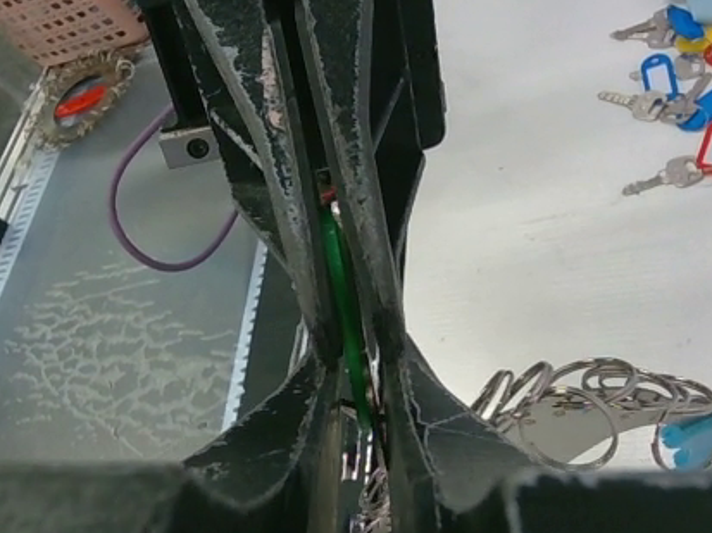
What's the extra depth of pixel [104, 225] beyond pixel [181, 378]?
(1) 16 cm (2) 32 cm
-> (1) 16 cm
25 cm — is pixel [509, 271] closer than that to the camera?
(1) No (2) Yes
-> (1) No
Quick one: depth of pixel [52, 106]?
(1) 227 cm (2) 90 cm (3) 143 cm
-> (2) 90 cm
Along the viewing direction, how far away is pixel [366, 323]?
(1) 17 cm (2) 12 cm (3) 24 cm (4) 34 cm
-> (2) 12 cm
